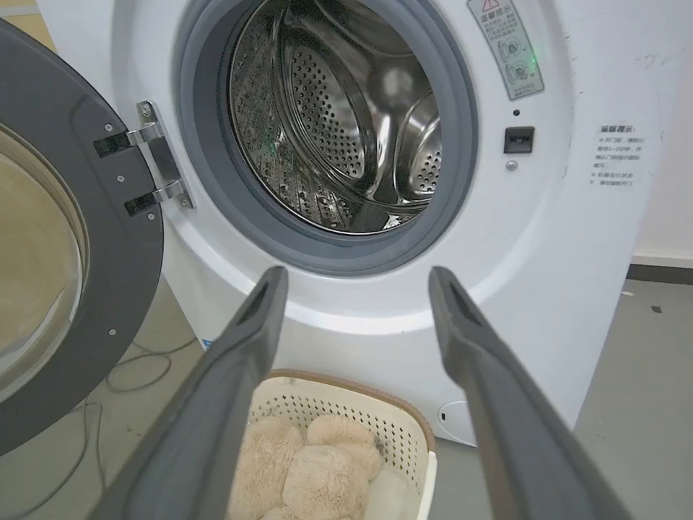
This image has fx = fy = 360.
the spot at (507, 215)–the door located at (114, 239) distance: 0.439 m
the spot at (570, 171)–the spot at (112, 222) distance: 0.476 m
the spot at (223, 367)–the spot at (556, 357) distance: 0.405 m
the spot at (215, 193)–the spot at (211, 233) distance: 0.071 m
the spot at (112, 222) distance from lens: 0.416 m
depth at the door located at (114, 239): 0.421 m
